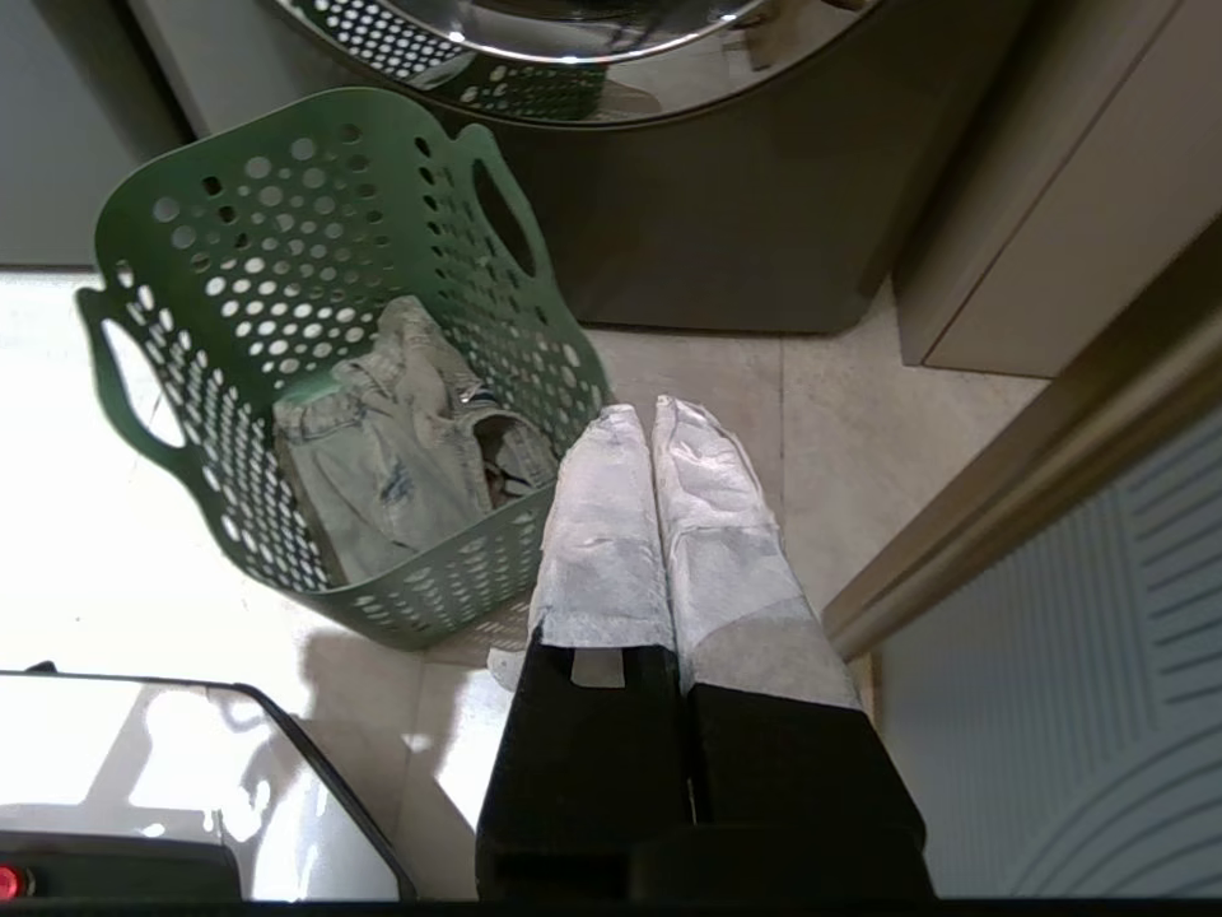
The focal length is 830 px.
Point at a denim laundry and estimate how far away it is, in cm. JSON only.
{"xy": [404, 447], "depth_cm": 80.4}
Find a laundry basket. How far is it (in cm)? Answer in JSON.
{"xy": [313, 214], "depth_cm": 72.8}
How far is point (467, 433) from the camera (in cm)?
75.8
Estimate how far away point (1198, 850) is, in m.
0.308
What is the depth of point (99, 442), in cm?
86.4
